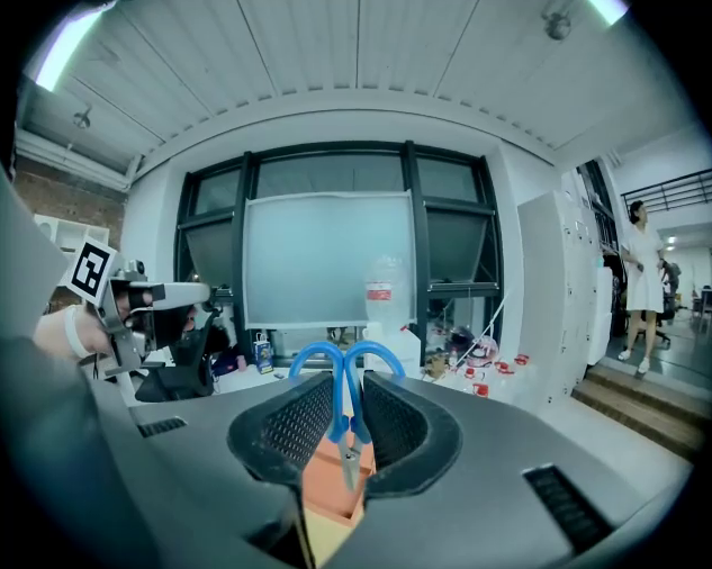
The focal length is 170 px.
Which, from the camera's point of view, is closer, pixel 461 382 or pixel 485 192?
pixel 461 382

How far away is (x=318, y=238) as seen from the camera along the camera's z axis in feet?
4.864

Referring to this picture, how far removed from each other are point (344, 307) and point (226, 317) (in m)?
1.219

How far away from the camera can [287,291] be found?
1488 mm

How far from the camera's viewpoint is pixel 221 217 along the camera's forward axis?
1345 mm

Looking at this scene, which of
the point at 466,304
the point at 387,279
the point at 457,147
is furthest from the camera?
the point at 466,304

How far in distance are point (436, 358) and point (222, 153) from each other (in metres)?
2.874

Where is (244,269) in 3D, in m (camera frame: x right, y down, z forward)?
(-1.052, -0.147, 1.437)

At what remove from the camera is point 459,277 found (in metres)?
1.735

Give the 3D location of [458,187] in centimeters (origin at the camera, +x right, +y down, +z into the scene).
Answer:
(114.7, -109.0, 160.3)

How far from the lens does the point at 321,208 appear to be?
1.472 m

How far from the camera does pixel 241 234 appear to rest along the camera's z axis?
1.392 m

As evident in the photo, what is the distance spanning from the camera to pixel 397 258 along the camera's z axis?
925 mm

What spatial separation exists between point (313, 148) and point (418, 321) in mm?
1955

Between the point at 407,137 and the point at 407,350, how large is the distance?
1880mm

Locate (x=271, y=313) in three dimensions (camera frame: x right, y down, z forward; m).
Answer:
(-0.792, 0.269, 1.488)

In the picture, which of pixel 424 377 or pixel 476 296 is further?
pixel 476 296

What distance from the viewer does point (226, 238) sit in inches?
58.81

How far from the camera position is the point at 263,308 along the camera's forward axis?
58.40 inches

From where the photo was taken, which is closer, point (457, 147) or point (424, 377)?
point (424, 377)

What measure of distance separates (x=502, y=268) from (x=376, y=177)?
1.571m

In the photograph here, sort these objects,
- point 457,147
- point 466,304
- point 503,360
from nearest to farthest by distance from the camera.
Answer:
point 503,360, point 457,147, point 466,304

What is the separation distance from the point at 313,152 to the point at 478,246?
6.606 feet
